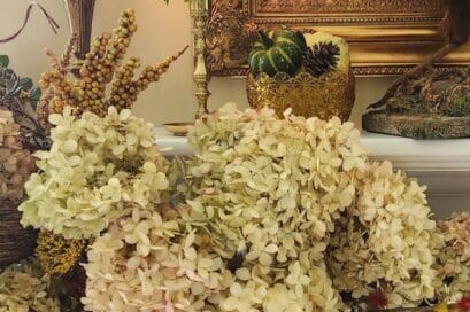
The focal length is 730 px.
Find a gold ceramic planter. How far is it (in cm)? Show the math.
Pixel: (305, 94)
Edge pixels: (247, 92), (354, 95)
Apparent size = √((354 - 247)² + (95 - 92)²) = 107 px
True size ≈ 12.1 cm
Depth = focal length × true size / apparent size = 730 × 12.1 / 107 = 82.6 cm
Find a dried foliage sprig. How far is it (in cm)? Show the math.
Pixel: (99, 75)
Edge pixels: (39, 104), (185, 47)
Apparent size = √((185 - 39)² + (104 - 47)²) = 157 px
True size ≈ 16.5 cm
Depth = focal length × true size / apparent size = 730 × 16.5 / 157 = 76.7 cm
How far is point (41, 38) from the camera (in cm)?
102.1
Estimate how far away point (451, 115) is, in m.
0.837
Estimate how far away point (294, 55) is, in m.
0.809
